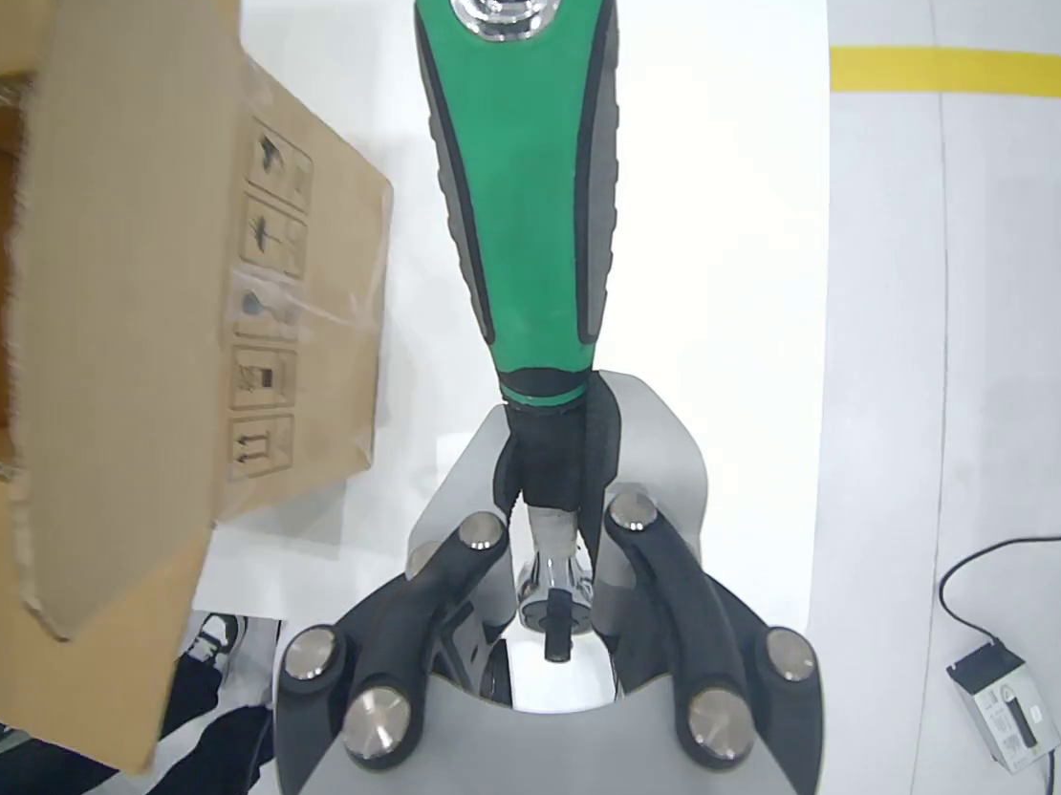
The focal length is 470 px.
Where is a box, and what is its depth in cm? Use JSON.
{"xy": [179, 245], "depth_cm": 17.7}
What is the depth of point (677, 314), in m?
0.36
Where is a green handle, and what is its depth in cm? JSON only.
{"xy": [523, 101], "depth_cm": 6.0}
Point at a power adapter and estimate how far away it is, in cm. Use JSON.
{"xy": [994, 682], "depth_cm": 81.9}
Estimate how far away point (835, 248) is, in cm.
92.5
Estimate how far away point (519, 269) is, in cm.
7.7
